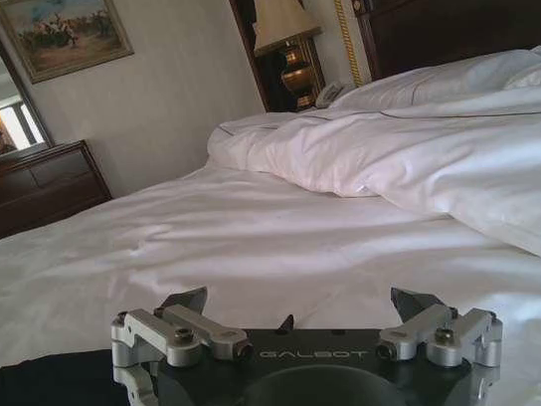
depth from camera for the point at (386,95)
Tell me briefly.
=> 4.9 ft.
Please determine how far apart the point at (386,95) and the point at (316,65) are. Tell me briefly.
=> 3.8 ft or so.
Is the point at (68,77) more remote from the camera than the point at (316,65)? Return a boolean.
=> True
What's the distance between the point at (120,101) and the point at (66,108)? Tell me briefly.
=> 1.4 ft
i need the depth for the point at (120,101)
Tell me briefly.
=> I'd estimate 10.7 ft.
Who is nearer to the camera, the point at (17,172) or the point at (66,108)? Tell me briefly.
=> Closer: the point at (17,172)
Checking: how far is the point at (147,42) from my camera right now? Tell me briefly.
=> 10.7 ft or so.
